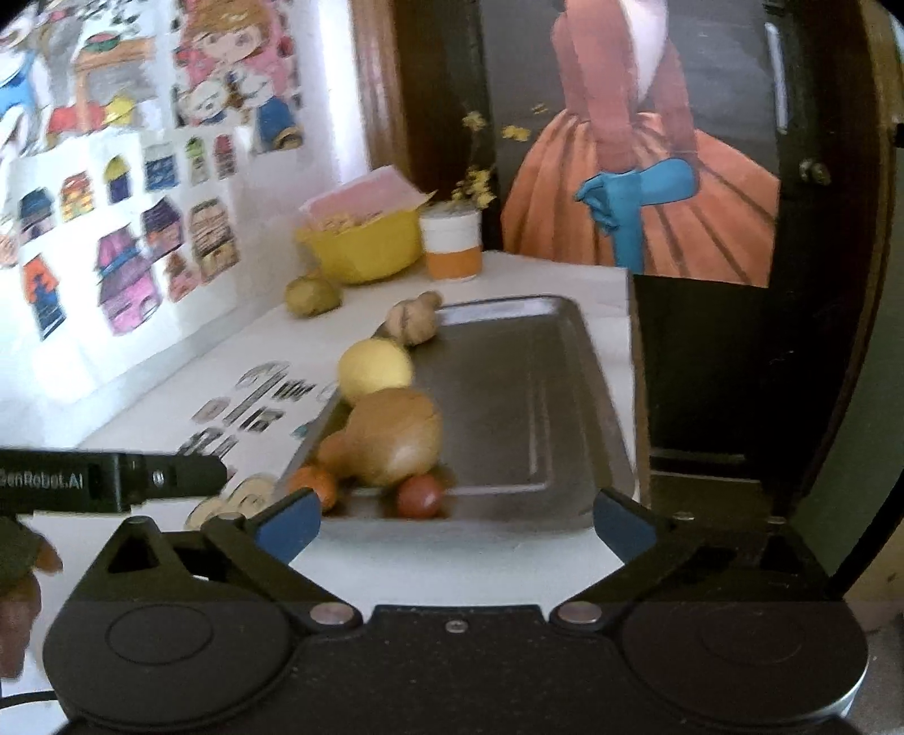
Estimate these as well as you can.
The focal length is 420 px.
Prompt: the small red fruit at pixel [419, 495] broader than 1 cm
Response: Yes.

Prompt: The orange-and-white cup or the small red fruit at pixel [419, 495], farther from camera?
Response: orange-and-white cup

Prompt: Which one's nearer, the brown oval fruit at pixel [395, 439] or the yellow round fruit at pixel [376, 368]?
Response: brown oval fruit

Prompt: Please report the distance between the lens and the striped beige fruit at pixel [414, 325]. I need it in cm. Roughly is fine.
Response: 39

Prompt: Determine the physical width of the striped beige fruit at pixel [414, 325]. I need it in cm. Roughly is fine.
Response: 6

Prompt: Estimate the real-world distance between the yellow bowl at pixel [368, 249] and the metal tray at pixel [524, 368]. I need it in cm. Roughly is fine.
Response: 33

